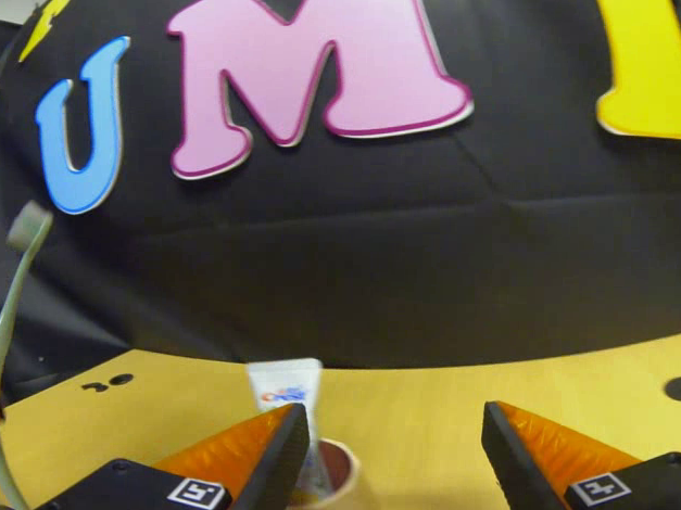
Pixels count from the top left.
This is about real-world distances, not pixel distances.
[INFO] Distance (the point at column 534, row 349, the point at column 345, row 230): 0.287 m.
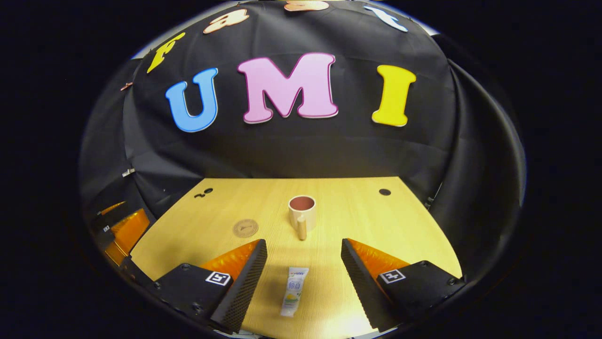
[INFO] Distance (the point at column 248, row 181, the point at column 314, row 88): 0.591 m.
